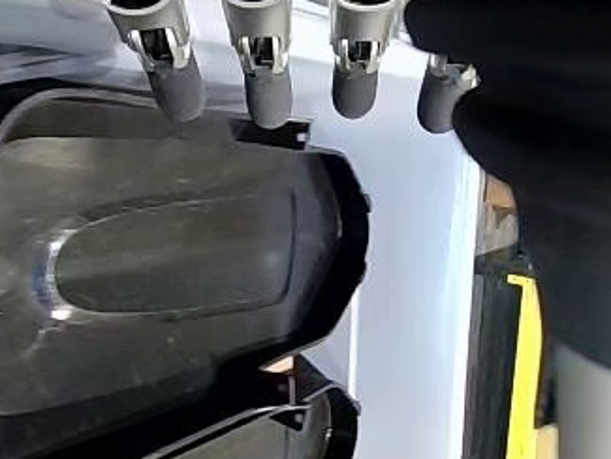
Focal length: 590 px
In camera coordinates, the surface at (455, 371) has a depth of 46.9 cm.
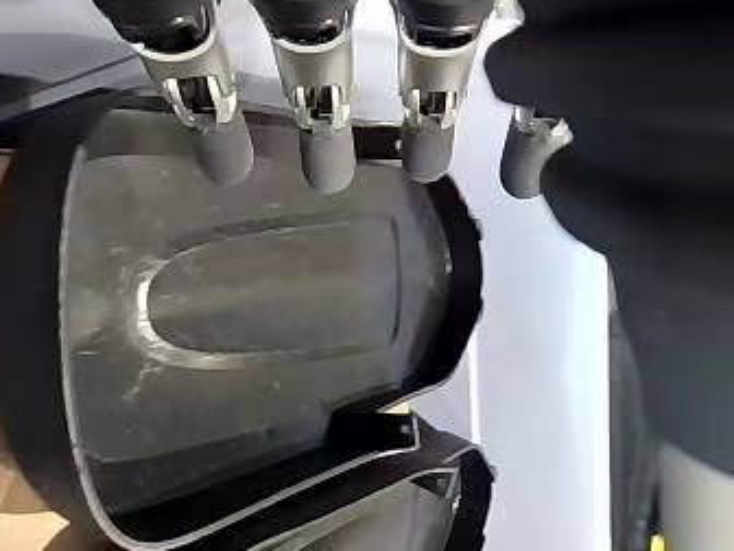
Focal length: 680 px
In camera coordinates, the surface at (250, 405) has a depth of 29.2 cm.
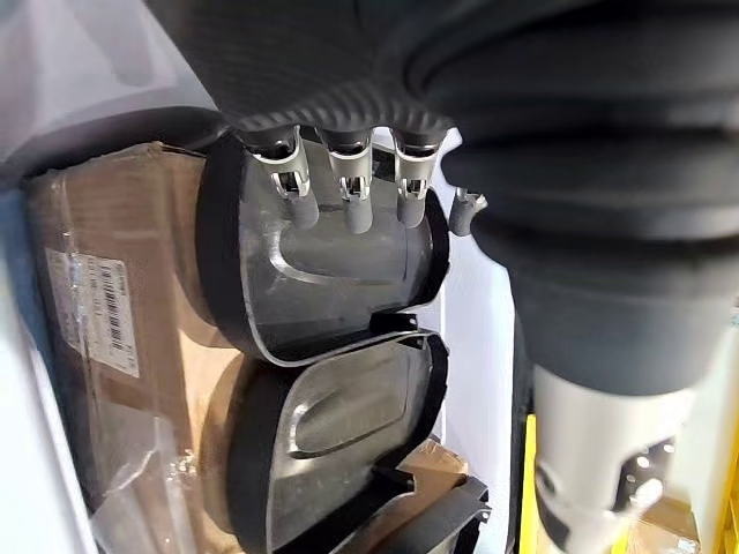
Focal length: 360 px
In camera coordinates, the surface at (276, 94) has a depth of 7.8 cm.
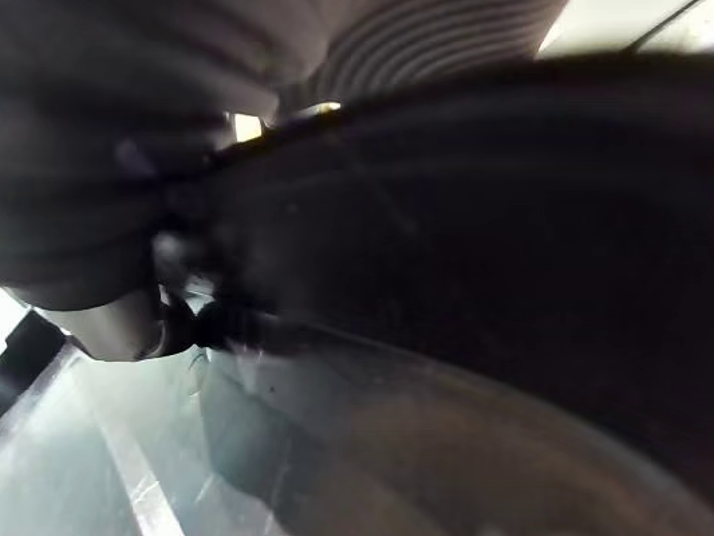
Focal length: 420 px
In camera coordinates, the surface at (300, 66) has a depth of 6.6 cm.
